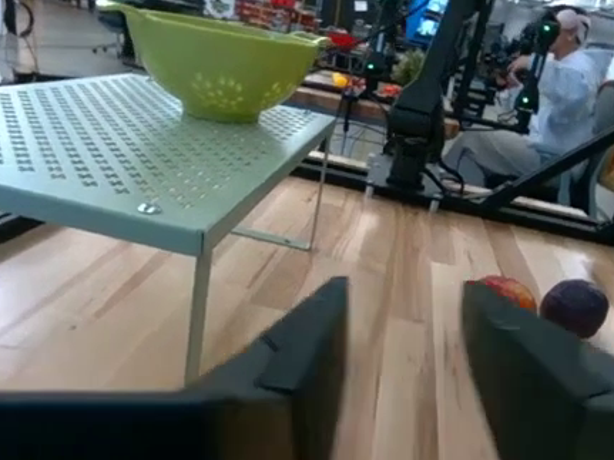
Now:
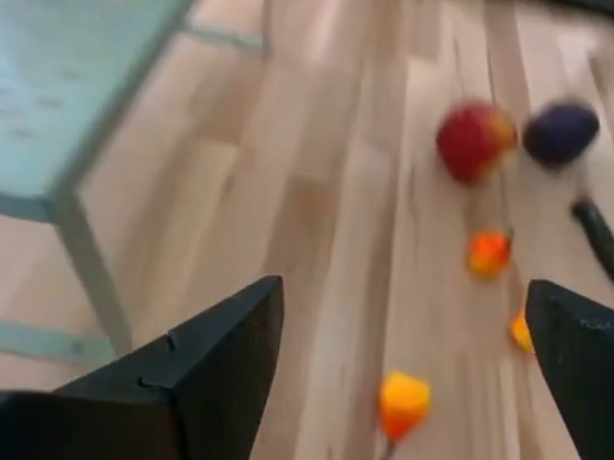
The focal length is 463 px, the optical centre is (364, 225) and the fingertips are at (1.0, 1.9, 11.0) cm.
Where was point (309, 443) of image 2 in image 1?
out of view
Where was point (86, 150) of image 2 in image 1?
[226, 219]
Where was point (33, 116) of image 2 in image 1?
[191, 198]
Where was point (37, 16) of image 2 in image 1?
[189, 161]
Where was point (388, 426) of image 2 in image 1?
out of view
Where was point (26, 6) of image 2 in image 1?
[184, 152]
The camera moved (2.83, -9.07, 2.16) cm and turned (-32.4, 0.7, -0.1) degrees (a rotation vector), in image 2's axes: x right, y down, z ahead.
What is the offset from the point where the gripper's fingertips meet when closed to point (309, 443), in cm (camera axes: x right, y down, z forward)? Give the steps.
Same point in image 1: out of view, so can't triangulate
Estimated depth ≈ 25.4 cm
Right of the camera = (x - centre x) * depth / focal length = (309 - 364) * 25.4 / 463 = -3.0 cm
Down from the camera = (y - centre y) * depth / focal length = (443 - 225) * 25.4 / 463 = 12.0 cm
Offset = (right, down, depth) - fingertips = (-3.0, 12.0, 25.4) - (1.0, 1.9, 11.0) = (-4.0, 10.1, 14.4) cm
Between the fingers? no
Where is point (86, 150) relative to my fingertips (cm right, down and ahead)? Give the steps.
Same point in image 1: (226, 219)
Lens distortion: small
Corrected for the turn = (226, 219) rotated by (32.4, -0.7, 0.1) degrees = (192, -78)
Parallax in y = -78 - 150 = -228 px
Pixels from centre = -78 - 225 = -303 px
Depth = (focal length * move down - pixels from centre * move ahead) / parallax = (463 * (-9.07) - (-303) * 2.16) / (-228) = (-4199.41 - (-654.48)) / (-228) = -3544.93 / (-228) = 15.5 cm
Right of the camera ≈ -9.4 cm
Down from the camera ≈ -2.6 cm
Offset = (right, down, depth) - fingertips = (-9.4, -2.6, 15.5) - (1.0, 1.9, 11.0) = (-10.4, -4.5, 4.5) cm
Between the fingers? no
